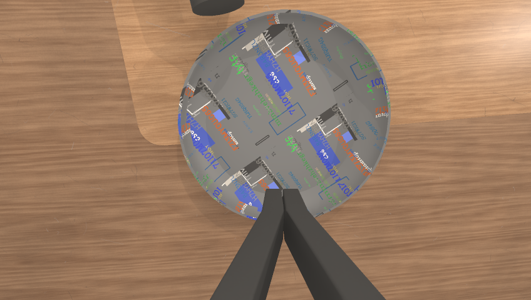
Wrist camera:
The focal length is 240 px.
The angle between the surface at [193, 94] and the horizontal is 48°.
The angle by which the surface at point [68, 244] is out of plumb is 90°.
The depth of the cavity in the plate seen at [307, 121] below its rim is 17 mm.
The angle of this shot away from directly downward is 16°.
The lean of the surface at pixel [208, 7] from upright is 0°.
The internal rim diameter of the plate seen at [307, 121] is 146 mm.
